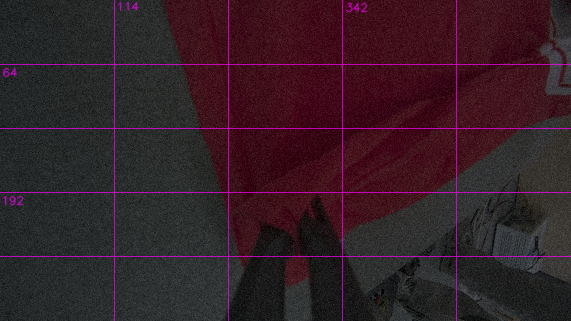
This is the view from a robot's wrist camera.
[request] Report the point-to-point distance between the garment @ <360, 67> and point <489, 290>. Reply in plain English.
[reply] The direct distance between the garment @ <360, 67> and point <489, 290> works out to 104.2 cm.
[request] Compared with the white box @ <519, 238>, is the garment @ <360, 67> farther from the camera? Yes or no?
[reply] No
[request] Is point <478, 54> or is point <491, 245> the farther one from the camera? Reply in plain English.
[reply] For point <478, 54> versus point <491, 245>, the deeper object is point <491, 245>.
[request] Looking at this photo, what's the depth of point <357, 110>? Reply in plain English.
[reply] Measured from the camera, point <357, 110> is 15.0 cm away.
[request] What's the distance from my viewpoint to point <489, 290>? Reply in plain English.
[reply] In this image, the depth of point <489, 290> is roughly 77.2 cm.
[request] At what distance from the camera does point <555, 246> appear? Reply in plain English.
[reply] The distance between the lens and point <555, 246> is 110.0 cm.
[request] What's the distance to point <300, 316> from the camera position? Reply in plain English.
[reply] Point <300, 316> sits 17.1 cm from the camera.
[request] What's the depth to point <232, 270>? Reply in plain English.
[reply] The camera sees point <232, 270> at a depth of 13.4 cm.
